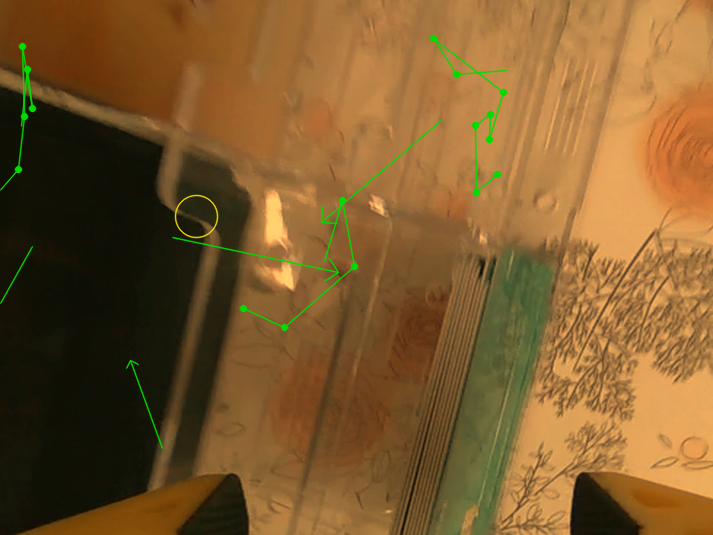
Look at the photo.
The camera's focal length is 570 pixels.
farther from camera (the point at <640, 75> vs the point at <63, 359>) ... point at <640, 75>
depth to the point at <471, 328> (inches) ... 5.0
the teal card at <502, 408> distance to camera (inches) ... 6.5
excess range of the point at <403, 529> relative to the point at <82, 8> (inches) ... 1.3
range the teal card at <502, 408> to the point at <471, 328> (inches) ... 2.0
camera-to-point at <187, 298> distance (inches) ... 4.5
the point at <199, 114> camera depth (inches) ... 4.4
